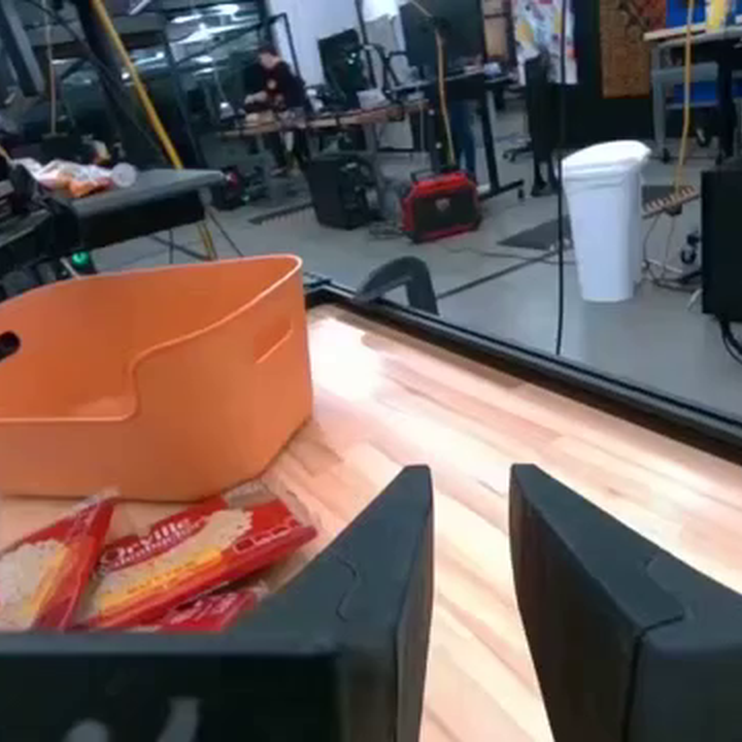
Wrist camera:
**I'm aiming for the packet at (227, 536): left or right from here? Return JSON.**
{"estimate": "left"}

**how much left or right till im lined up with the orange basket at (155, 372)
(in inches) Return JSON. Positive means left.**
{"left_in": 6}

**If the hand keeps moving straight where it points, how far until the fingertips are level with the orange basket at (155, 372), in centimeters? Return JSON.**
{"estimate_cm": 27}

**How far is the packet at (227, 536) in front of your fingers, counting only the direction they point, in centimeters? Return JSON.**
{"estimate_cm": 22}

